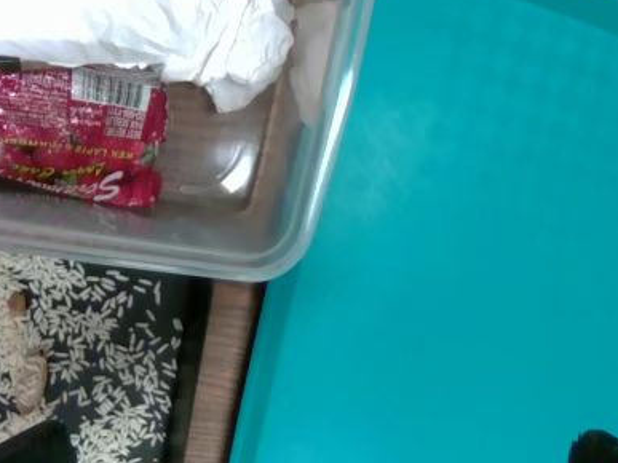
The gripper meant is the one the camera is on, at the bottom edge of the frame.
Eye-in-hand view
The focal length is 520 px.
Sideways and up-down adjustment to point the claw at the red wrapper near [61, 128] (centimetres)? Use signs: + is left and down.
=> [12, -3]
What's the approach-axis offset to the red wrapper near [61, 128] from the fingertips (centimetres)?
=> 16
